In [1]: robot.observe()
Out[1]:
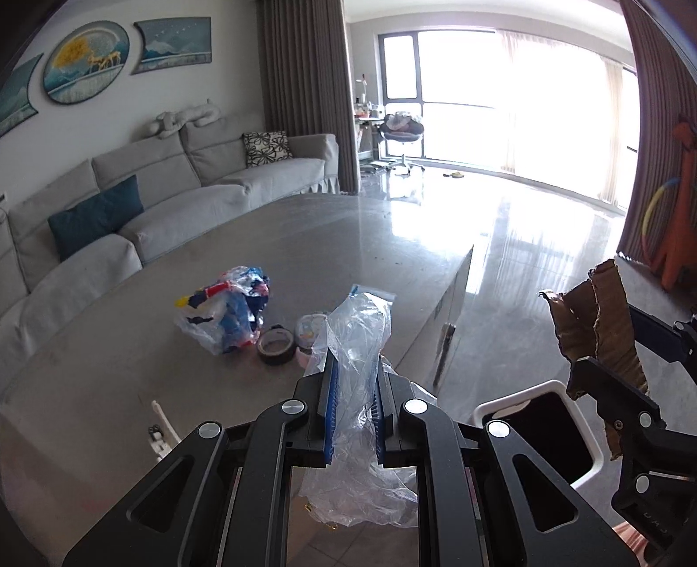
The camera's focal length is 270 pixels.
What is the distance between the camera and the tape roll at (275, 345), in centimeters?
~30.9 centimetres
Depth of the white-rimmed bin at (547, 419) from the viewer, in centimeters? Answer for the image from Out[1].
~33.5 centimetres
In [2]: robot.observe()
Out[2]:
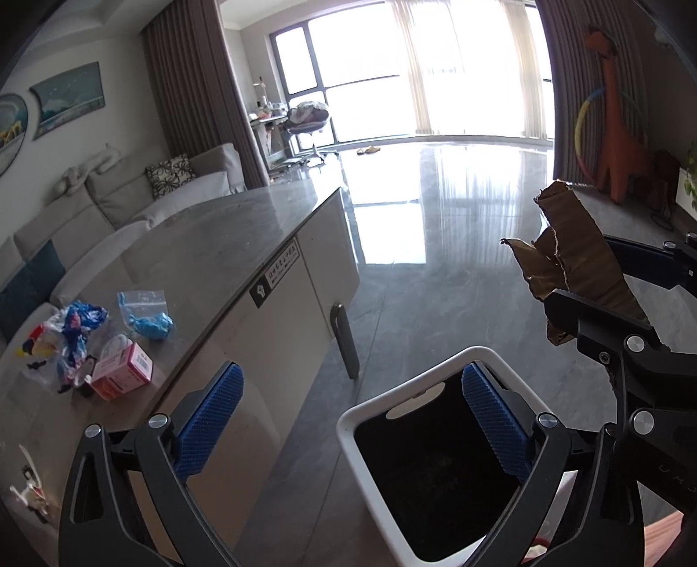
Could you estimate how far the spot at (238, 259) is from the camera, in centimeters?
~32.6 centimetres
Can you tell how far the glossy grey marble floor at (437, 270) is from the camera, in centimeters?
~89.2 centimetres
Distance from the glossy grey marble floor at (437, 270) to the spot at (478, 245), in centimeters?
~24.0 centimetres
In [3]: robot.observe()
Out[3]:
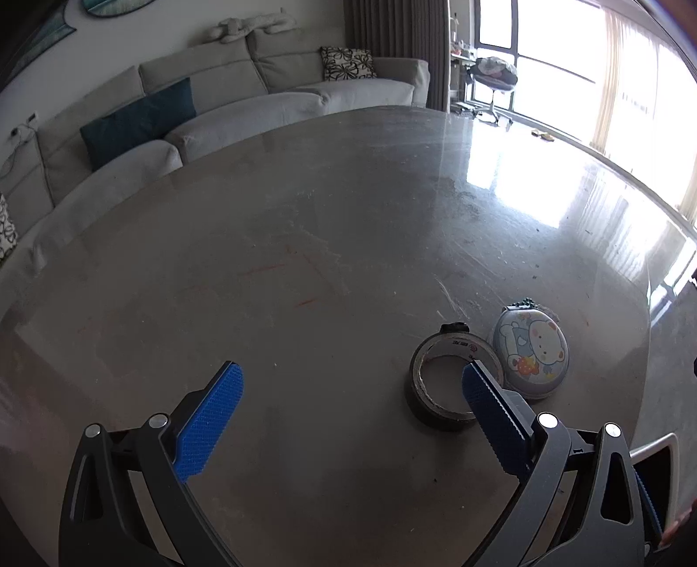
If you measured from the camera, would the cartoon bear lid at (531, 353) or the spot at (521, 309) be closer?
the cartoon bear lid at (531, 353)
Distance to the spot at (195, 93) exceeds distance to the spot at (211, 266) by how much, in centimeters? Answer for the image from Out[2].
~128.7 centimetres
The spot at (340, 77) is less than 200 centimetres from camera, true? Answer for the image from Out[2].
no
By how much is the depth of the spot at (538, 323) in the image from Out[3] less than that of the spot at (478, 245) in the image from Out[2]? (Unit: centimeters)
83.1 centimetres
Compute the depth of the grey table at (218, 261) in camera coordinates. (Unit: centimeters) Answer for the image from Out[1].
~53.9 centimetres
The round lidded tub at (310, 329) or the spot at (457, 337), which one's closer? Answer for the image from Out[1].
the round lidded tub at (310, 329)
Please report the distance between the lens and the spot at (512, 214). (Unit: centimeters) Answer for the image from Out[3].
~23.8 centimetres
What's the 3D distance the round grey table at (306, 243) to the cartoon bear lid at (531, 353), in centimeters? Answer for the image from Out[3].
~17.9 centimetres
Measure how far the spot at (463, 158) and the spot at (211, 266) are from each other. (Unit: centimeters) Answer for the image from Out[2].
~248.7 centimetres
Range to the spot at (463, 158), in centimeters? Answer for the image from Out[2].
~215.6 centimetres
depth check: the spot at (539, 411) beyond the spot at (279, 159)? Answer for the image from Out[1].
no
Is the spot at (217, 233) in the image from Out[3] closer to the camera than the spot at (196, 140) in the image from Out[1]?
yes
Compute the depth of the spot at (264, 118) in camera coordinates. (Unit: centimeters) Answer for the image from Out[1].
~227.3 centimetres
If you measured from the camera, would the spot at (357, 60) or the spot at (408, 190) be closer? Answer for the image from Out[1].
the spot at (408, 190)
